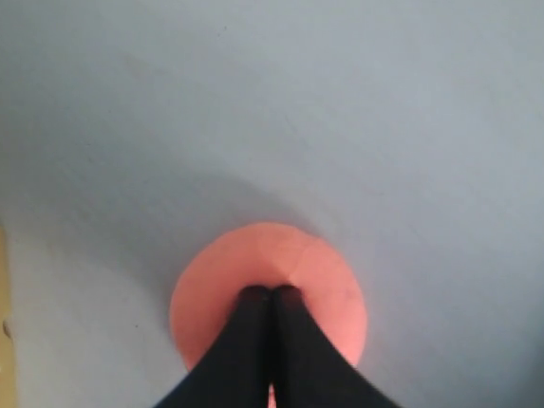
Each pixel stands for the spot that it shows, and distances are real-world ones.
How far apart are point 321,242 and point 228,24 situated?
0.217 ft

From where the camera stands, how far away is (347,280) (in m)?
0.119

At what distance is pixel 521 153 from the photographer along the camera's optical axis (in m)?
0.118

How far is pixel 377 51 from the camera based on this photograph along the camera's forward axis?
125 millimetres

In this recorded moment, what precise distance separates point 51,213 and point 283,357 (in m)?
0.082

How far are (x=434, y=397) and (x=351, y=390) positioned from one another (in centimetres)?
5.2

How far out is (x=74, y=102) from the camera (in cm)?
13.4

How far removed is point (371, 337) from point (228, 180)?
5.4 cm

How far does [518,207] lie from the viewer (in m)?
0.117

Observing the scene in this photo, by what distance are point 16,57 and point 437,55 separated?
0.119 m

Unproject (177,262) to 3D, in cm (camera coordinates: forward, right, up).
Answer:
(12.6, -2.5, -1.6)

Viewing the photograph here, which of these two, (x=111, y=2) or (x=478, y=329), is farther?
(x=111, y=2)

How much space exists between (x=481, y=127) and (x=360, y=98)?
3.1 centimetres

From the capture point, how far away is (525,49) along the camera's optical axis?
0.396 ft

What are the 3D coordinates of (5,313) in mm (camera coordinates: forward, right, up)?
(130, -73, -30)

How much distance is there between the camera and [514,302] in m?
0.115

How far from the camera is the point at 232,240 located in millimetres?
121

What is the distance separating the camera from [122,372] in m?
0.124

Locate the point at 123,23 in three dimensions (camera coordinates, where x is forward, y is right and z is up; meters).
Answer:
(0.135, -0.043, 0.052)
